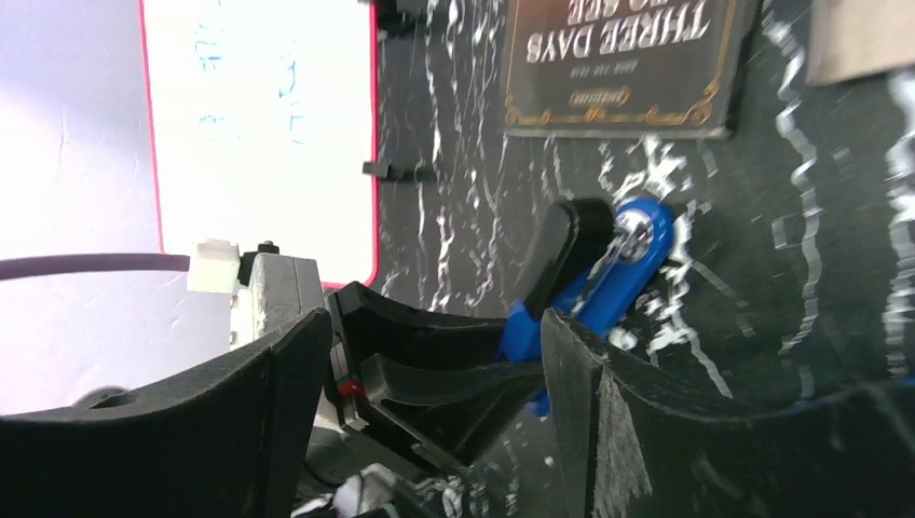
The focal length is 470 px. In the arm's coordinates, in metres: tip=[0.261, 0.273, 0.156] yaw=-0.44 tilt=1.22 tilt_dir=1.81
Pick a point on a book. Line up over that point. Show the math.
Book: pixel (620, 67)
Spot straight below the gripper: (697, 291)
Offset right in the picture ≈ -0.038 m
Offset up in the picture ≈ 0.115 m
Picture right, in the arm's axes = (cos(yaw), sin(yaw)) = (cos(-0.44), sin(-0.44)) = (0.905, -0.426)
Picture up, in the arm's axes = (-sin(yaw), cos(yaw)) = (0.426, 0.905)
Move = offset right × picture right + offset up × picture up = -0.038 × (0.905, -0.426) + 0.115 × (0.426, 0.905) = (0.015, 0.120) m
Goal = tip + move = (0.261, 0.273) + (0.015, 0.120) = (0.276, 0.393) m
Distance to move = √(0.015² + 0.120²) = 0.121 m
Lined up already (within 0.02 m)? 0.121 ≥ 0.02, so no
